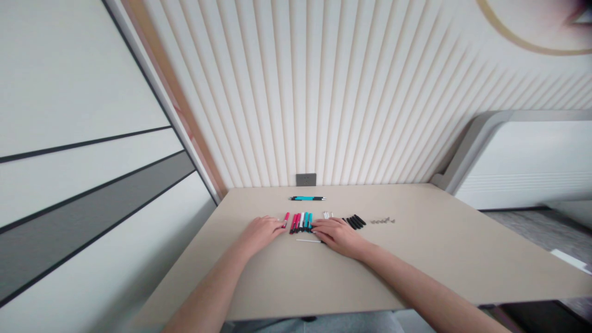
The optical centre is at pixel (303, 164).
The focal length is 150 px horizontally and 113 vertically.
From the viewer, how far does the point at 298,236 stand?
0.410 meters

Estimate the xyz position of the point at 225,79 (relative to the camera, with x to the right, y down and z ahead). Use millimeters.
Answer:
(-213, -306, 399)

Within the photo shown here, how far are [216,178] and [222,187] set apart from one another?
0.228 ft

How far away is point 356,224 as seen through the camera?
1.471ft

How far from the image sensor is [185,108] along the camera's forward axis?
43.9 cm

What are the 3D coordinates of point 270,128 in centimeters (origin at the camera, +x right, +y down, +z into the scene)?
(-11.2, -15.9, 49.5)

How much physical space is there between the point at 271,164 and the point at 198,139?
0.901 ft

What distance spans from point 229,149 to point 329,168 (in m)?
0.401

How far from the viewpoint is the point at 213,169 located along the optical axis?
587mm

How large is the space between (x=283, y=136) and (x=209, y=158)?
1.010 ft

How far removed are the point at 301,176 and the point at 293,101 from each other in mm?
374

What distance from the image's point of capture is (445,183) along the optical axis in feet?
2.103

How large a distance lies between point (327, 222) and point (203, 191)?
0.635 metres

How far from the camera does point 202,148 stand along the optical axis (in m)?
0.527

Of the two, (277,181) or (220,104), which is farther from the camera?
(277,181)

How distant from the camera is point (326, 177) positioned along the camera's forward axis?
2.131ft

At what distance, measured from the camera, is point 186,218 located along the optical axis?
0.488 metres

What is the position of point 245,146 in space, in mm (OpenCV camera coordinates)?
(-211, -83, 533)

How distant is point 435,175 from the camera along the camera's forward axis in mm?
694
